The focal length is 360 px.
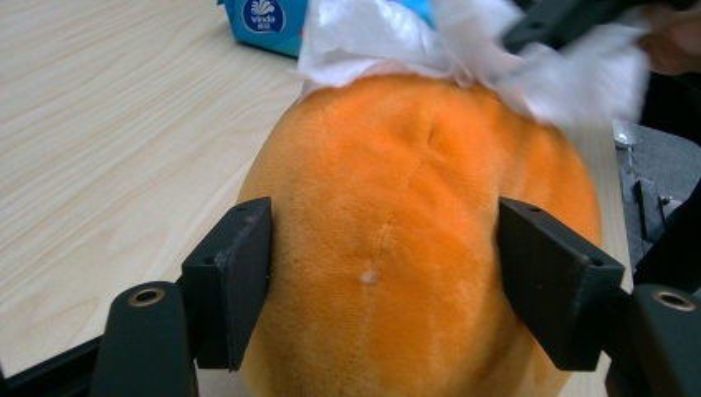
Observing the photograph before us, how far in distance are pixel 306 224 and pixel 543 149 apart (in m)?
0.070

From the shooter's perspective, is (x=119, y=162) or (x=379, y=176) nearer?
(x=379, y=176)

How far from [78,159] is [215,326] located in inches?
7.74

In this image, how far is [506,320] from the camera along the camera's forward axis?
0.259 ft

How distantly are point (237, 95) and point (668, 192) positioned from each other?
5.216 feet

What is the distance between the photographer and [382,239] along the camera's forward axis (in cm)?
7.7

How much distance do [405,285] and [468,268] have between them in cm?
1.5

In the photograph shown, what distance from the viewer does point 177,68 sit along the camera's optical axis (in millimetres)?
272

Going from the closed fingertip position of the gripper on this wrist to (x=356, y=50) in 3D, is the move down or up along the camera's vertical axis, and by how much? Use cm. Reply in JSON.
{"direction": "up", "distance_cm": 4.9}

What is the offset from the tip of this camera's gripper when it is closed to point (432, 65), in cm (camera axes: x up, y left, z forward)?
(5.1, -1.7, 0.4)

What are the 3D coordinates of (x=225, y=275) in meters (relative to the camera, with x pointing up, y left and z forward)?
(-0.013, 0.022, 0.062)

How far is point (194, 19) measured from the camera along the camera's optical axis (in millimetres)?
323

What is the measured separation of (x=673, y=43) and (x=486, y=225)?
0.627 feet

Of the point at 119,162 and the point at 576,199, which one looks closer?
the point at 576,199

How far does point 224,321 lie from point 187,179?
0.160 metres

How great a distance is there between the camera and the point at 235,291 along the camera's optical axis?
0.066 metres

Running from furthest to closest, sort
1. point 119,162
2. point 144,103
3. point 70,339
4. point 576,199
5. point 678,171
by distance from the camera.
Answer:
point 678,171 > point 144,103 > point 119,162 > point 70,339 > point 576,199

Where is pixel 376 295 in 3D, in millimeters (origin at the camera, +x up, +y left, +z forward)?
(-20, -5, 74)

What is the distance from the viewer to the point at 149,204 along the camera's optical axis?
0.189 m

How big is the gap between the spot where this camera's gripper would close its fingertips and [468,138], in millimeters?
36

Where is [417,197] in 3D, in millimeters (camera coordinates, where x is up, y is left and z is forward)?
(0, -15, 81)

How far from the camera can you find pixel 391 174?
0.272 feet

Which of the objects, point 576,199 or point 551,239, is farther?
point 576,199

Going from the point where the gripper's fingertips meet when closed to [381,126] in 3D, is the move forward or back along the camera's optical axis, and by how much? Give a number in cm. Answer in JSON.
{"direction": "back", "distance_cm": 2.4}

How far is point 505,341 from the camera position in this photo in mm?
78

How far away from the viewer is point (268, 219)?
8.3 centimetres

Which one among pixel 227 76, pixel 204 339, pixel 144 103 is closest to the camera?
pixel 204 339
